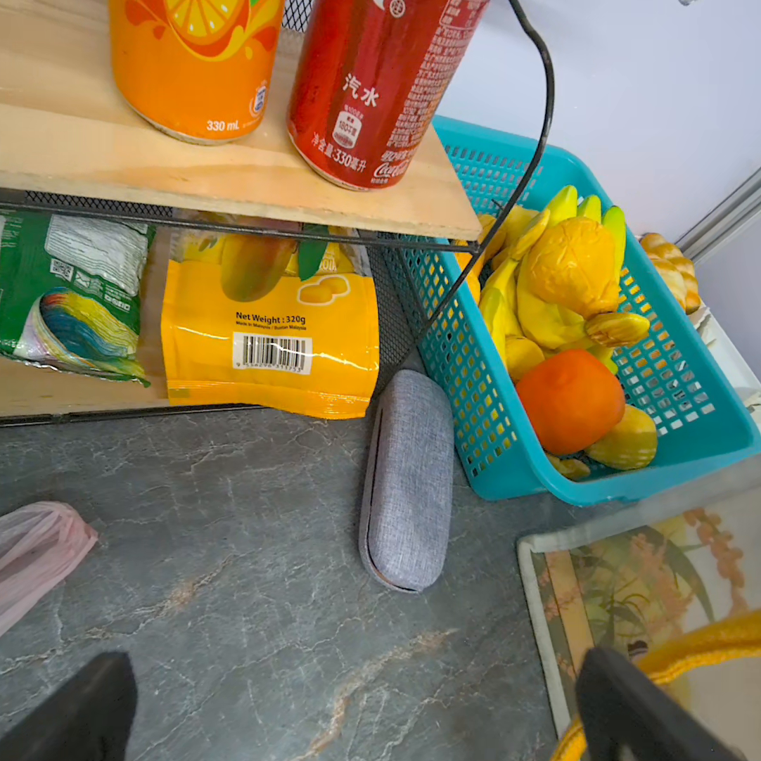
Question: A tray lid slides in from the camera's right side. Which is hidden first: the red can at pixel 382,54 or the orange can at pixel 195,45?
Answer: the red can

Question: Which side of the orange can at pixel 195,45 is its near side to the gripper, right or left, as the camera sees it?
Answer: right

